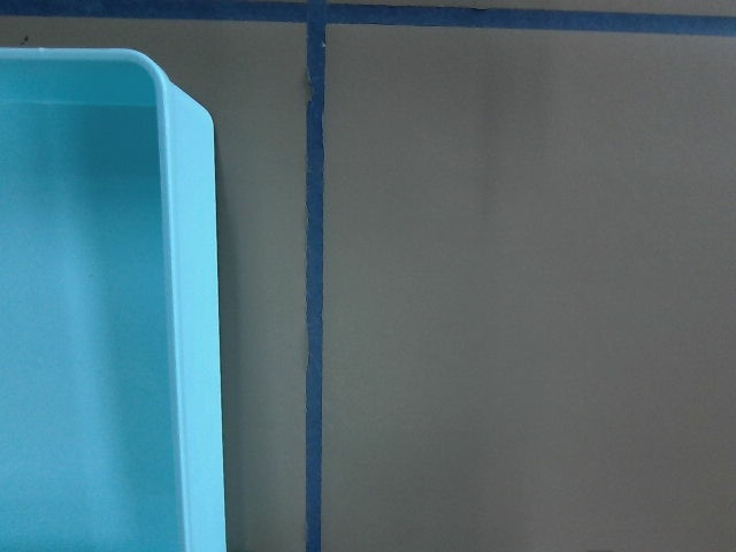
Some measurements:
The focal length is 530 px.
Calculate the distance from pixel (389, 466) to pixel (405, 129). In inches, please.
8.5 inches.
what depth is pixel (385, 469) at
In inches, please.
13.8 inches.
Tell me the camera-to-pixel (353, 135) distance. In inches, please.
12.2 inches.
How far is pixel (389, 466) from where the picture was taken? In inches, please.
13.8 inches.
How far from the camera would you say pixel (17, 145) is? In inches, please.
11.9 inches.
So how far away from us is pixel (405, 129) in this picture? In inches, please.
12.2 inches.
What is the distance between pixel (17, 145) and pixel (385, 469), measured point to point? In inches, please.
11.7 inches.
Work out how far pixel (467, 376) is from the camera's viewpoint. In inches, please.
13.4 inches.
